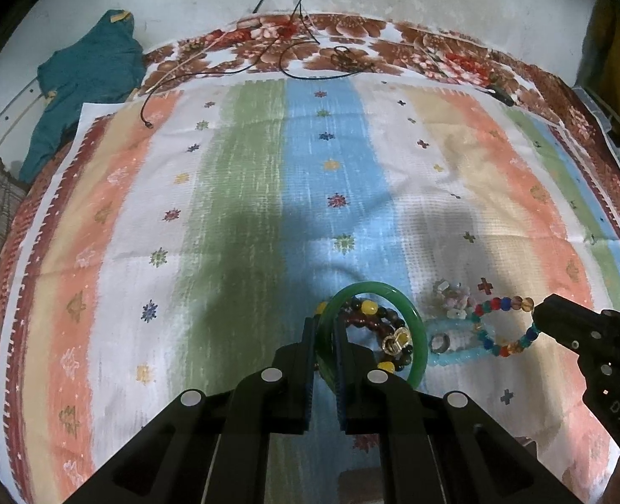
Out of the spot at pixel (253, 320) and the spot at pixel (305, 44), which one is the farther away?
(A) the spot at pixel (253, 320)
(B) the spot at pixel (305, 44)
B
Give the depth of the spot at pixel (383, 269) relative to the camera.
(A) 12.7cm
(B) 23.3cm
B
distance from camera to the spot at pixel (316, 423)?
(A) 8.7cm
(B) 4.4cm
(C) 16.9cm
C
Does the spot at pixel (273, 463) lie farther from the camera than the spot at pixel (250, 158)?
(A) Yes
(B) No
B
